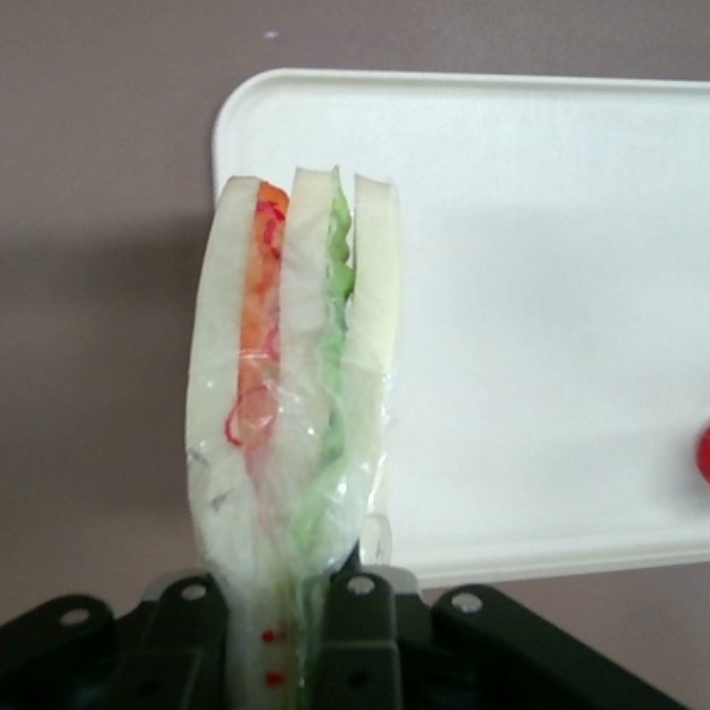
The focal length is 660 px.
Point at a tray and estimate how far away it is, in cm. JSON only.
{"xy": [639, 257], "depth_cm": 35.3}
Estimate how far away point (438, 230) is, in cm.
33.3
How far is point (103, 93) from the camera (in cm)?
29.8
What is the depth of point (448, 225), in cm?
33.3
